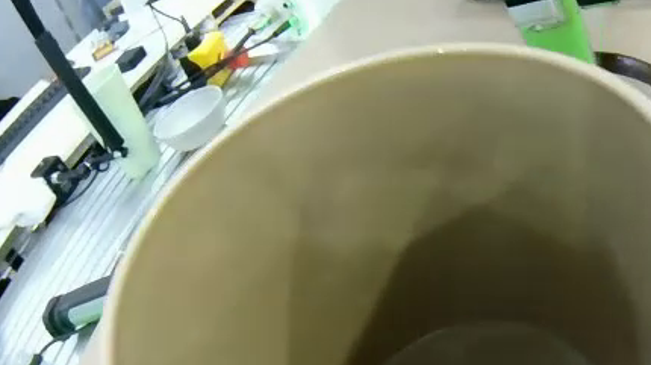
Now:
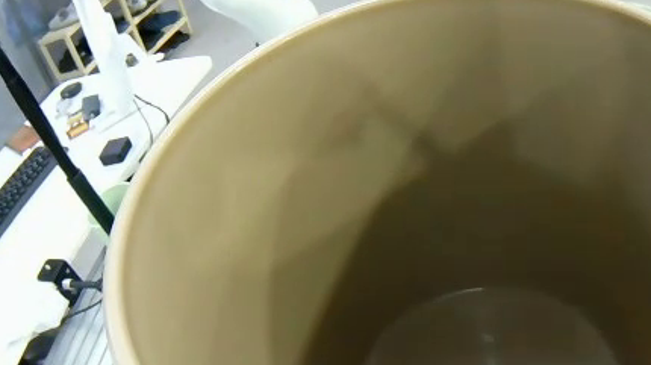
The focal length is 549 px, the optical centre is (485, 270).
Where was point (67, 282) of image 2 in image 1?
[55, 175]
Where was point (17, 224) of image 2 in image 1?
[30, 136]
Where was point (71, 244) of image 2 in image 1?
[70, 144]
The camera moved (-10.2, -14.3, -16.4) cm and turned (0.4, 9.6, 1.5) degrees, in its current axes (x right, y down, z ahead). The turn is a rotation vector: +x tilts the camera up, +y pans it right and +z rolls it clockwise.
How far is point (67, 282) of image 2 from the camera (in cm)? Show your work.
In image 1: (55, 175)
Lens distortion: too large to triangulate
Depth: about 71.0 cm
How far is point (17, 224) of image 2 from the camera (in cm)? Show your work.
In image 1: (30, 136)
Lens distortion: too large to triangulate
Depth: about 79.4 cm
